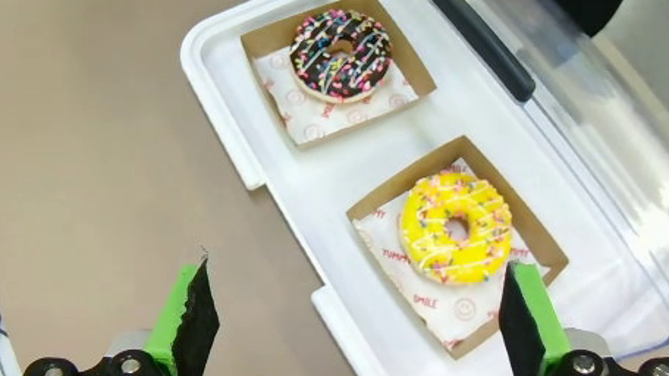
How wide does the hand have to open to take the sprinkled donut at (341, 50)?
9.0 centimetres
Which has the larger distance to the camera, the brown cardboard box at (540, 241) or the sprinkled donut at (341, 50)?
the sprinkled donut
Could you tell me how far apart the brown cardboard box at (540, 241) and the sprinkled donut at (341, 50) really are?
24.2 centimetres
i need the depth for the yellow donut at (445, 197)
41.9 centimetres
